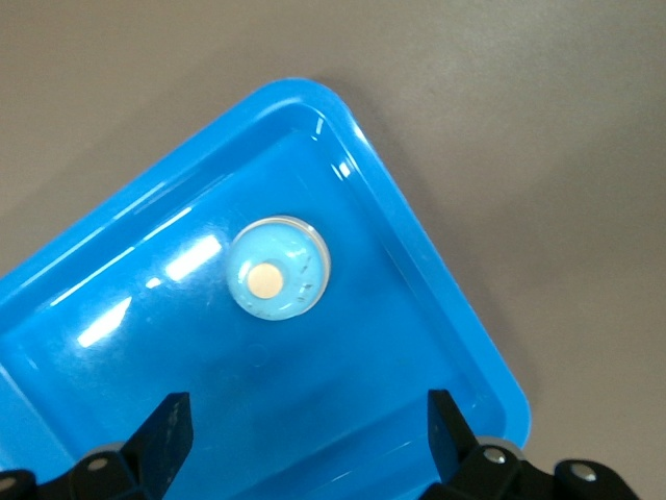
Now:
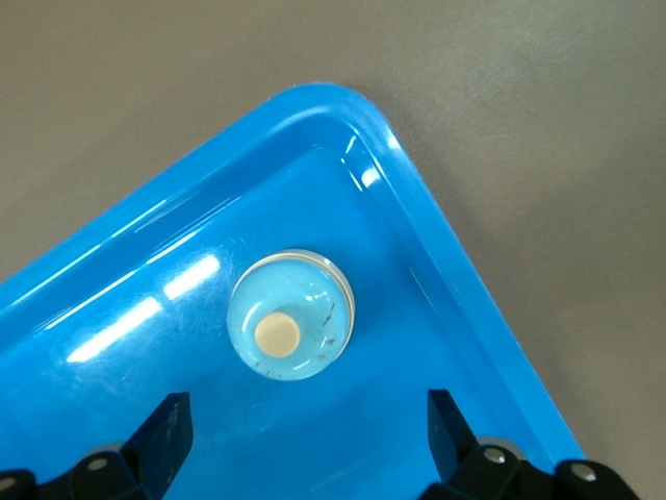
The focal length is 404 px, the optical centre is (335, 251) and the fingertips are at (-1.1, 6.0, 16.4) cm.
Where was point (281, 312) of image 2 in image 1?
[268, 263]
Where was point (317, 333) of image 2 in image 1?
[297, 280]
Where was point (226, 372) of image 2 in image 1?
[225, 328]
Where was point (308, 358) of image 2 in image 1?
[290, 300]
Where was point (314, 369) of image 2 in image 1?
[296, 310]
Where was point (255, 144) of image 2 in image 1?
[243, 129]
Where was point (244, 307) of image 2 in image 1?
[238, 261]
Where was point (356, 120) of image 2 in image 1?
[323, 108]
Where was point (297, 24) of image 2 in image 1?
[276, 27]
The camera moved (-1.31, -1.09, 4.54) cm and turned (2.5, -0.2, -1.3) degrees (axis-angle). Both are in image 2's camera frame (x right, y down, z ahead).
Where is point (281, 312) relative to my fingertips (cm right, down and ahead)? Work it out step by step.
In image 1: (268, 263)
Lens distortion: small
Without the rotation = (268, 263) rotated by (-2.5, 0.2, 1.3) degrees = (269, 279)
Parallax in y = 279 - 312 = -33 px
Pixels from centre = 279 - 251 = 28 px
Depth = (focal length · move down - pixels from centre · move ahead) / parallax = (404 · (-1.09) - 28 · 4.54) / (-33) = (-440.36 - 127.12) / (-33) = -567.48 / (-33) = 17.2 cm
Right of the camera = (x - centre x) · depth / focal length = (281 - 335) · 17.2 / 404 = -2.3 cm
Down from the camera = (y - centre y) · depth / focal length = (312 - 251) · 17.2 / 404 = 2.6 cm
Offset = (right, down, depth) - fingertips = (-2.3, 2.6, 17.2) - (-1.1, 6.0, 16.4) = (-1.2, -3.4, 0.8) cm
If I closed now, would that point be between the fingertips? no
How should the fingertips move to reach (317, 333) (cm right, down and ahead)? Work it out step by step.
In image 1: (297, 280)
Lens distortion: small
Without the rotation = (297, 280) rotated by (-2.5, 0.2, 1.3) degrees = (297, 297)
Parallax in y = 297 - 333 = -36 px
Pixels from centre = 297 - 251 = 46 px
Depth = (focal length · move down - pixels from centre · move ahead) / parallax = (404 · (-1.09) - 46 · 4.54) / (-36) = (-440.36 - 208.84) / (-36) = -649.2 / (-36) = 18.0 cm
Right of the camera = (x - centre x) · depth / focal length = (317 - 335) · 18.0 / 404 = -0.8 cm
Down from the camera = (y - centre y) · depth / focal length = (333 - 251) · 18.0 / 404 = 3.7 cm
Offset = (right, down, depth) - fingertips = (-0.8, 3.7, 18.0) - (-1.1, 6.0, 16.4) = (0.3, -2.3, 1.6) cm
If I closed now, would that point be between the fingertips? no
